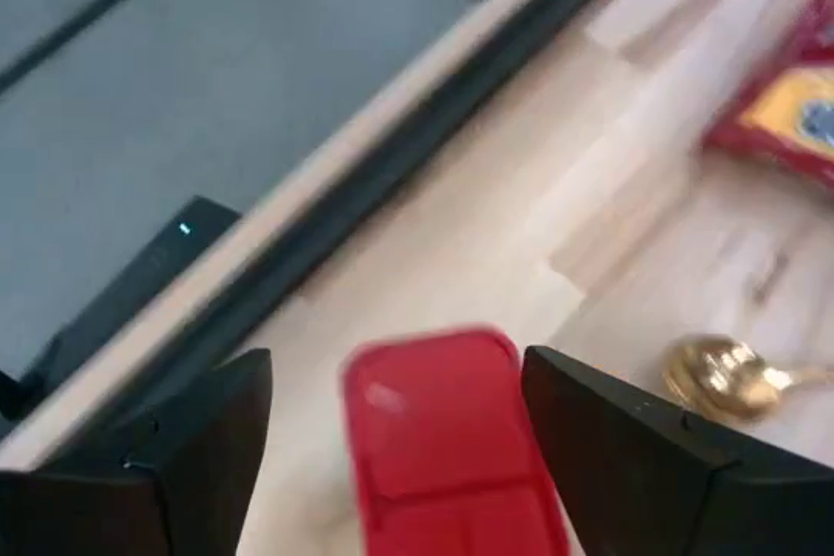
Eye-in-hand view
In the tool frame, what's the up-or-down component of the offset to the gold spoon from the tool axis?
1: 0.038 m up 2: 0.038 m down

2

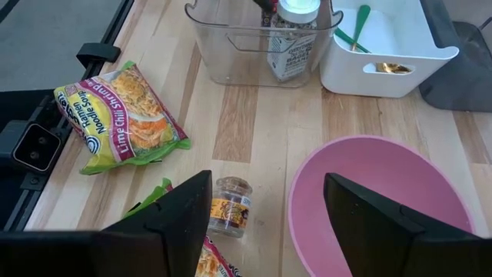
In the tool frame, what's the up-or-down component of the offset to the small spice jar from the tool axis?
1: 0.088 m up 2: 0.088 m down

2

